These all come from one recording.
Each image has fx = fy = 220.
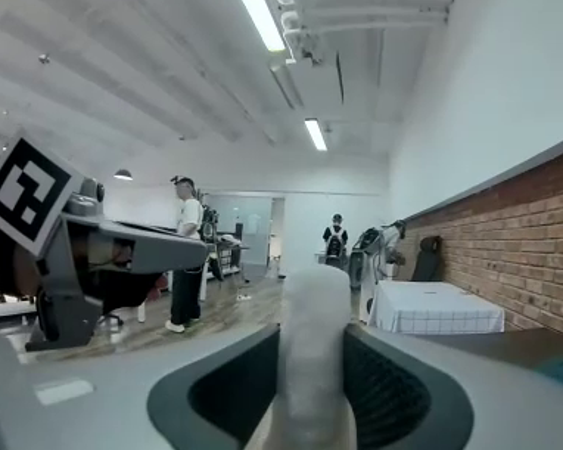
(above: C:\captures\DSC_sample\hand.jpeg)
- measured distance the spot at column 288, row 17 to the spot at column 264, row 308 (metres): 3.2
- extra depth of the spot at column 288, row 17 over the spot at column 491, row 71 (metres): 0.7
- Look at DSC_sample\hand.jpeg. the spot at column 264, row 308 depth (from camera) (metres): 2.9
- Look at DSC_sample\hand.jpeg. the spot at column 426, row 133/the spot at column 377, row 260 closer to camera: spot at column 426, row 133
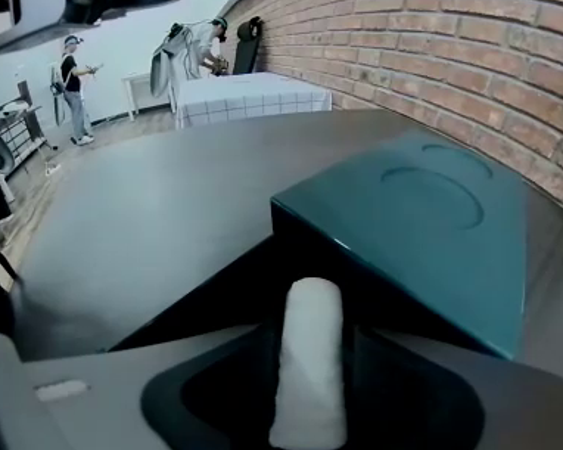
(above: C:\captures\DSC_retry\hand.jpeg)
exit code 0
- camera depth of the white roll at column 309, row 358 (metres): 0.1
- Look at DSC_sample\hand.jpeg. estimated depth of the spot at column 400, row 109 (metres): 2.7
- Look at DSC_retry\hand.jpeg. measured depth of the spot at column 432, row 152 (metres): 0.2
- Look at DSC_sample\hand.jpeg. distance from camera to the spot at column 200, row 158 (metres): 5.1
